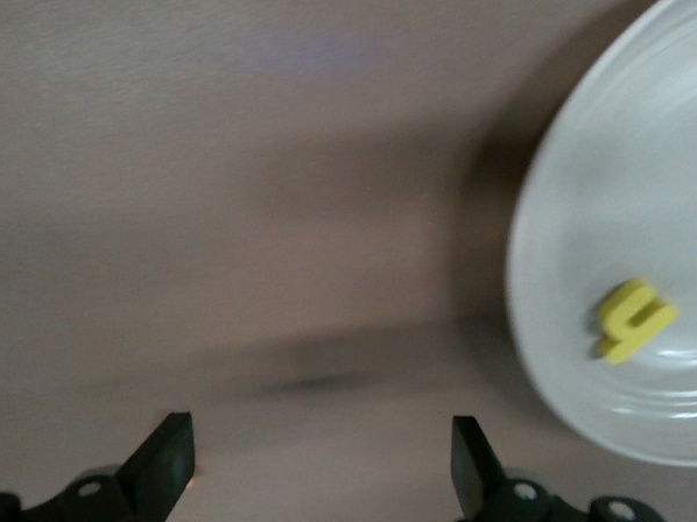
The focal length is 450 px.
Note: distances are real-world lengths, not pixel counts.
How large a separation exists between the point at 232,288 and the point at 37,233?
78mm

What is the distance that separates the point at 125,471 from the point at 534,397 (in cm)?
17.0

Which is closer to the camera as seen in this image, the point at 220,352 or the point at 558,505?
the point at 558,505

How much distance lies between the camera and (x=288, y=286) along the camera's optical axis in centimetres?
18.6

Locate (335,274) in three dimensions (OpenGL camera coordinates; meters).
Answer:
(-0.005, -0.005, -0.184)

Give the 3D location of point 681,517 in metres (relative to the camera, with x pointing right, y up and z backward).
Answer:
(0.176, -0.136, -0.233)

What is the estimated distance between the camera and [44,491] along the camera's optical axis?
22.0 centimetres

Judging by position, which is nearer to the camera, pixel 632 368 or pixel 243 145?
pixel 243 145

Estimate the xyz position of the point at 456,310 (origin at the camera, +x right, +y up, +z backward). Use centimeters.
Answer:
(4.6, -2.1, -19.0)

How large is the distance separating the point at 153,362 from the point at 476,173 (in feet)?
0.515

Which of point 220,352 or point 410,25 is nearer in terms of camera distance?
point 410,25

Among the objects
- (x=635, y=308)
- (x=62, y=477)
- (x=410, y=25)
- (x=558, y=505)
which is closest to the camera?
(x=558, y=505)

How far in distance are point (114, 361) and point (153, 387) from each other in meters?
0.020

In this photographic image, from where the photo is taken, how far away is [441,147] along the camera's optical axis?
16.7cm

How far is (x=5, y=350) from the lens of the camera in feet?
0.635

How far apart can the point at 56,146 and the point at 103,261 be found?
4.6cm

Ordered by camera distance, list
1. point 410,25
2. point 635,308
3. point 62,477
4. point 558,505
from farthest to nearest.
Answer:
point 62,477 > point 635,308 > point 410,25 > point 558,505

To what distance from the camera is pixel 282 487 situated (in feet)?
0.730

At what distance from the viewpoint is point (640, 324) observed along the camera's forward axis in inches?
7.16

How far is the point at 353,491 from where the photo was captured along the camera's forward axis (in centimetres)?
22.4

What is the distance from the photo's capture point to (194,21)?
0.153 meters

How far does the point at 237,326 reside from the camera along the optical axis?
192mm

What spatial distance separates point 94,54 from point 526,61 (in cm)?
15.0
